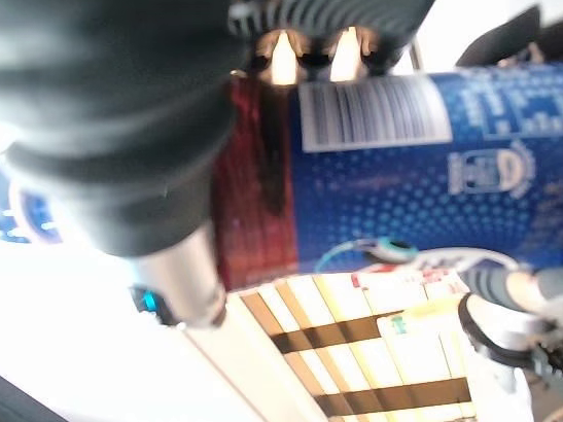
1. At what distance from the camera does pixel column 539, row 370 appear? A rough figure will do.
0.32 m.
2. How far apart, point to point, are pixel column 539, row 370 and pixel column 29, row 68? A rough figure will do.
0.43 m.
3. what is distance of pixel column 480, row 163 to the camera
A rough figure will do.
0.08 m.
